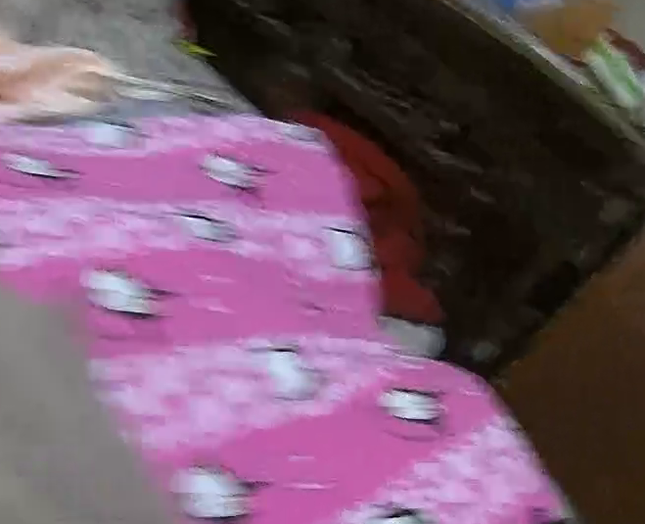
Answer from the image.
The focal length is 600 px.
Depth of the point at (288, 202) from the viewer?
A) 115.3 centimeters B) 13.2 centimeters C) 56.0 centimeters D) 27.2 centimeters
C)
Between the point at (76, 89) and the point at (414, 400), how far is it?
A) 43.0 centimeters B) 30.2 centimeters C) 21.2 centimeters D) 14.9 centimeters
A)
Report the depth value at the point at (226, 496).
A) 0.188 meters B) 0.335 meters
B)
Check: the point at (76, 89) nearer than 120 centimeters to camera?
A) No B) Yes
B)
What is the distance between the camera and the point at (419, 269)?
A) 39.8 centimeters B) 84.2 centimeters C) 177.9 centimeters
B)
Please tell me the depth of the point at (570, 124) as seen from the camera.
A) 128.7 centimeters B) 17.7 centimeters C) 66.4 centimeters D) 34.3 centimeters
C)
